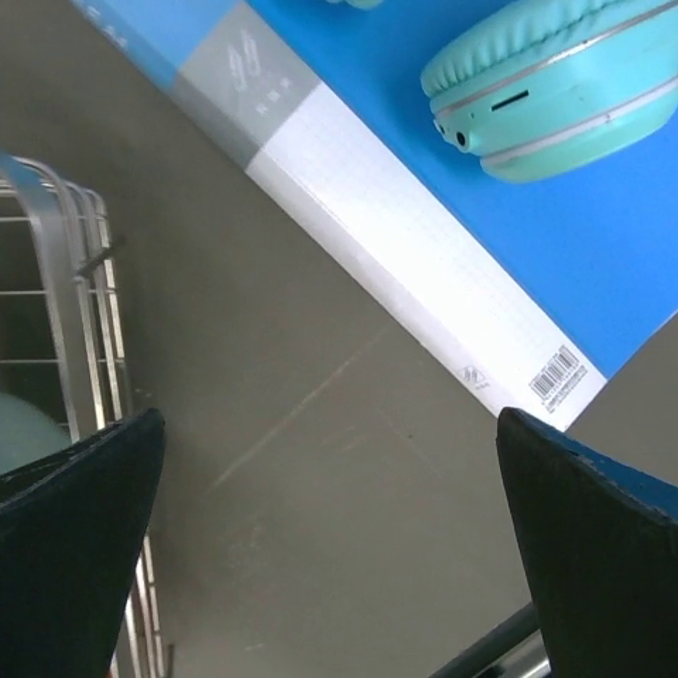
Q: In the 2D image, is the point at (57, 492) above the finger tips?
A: No.
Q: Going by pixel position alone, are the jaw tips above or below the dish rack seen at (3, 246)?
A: The jaw tips appear below the dish rack seen at (3, 246) in the photo.
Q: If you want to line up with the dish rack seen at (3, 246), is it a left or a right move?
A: Left, I think.
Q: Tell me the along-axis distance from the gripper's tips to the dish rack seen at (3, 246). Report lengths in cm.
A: Roughly 10.8 cm.
